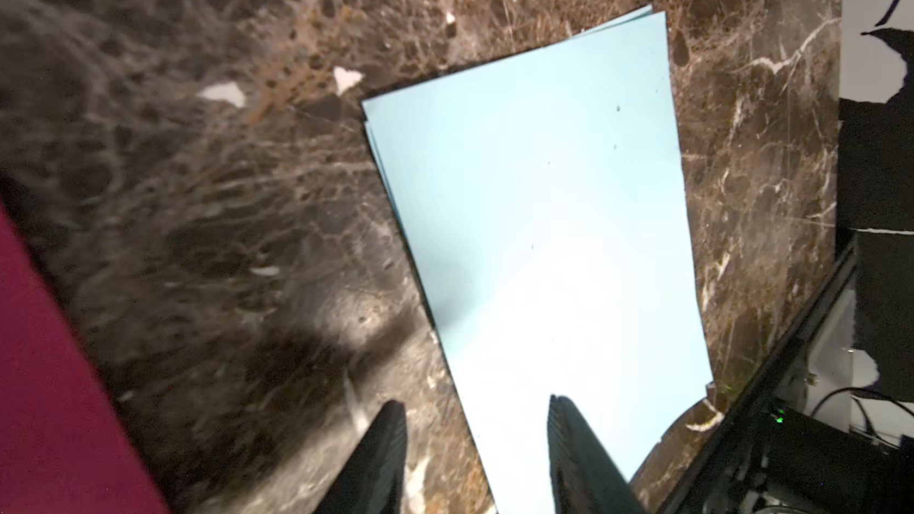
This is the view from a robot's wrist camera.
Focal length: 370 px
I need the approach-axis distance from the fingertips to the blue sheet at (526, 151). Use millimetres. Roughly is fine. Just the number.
69
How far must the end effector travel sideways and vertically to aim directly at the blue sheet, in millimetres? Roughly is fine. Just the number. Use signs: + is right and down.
[+20, -43]
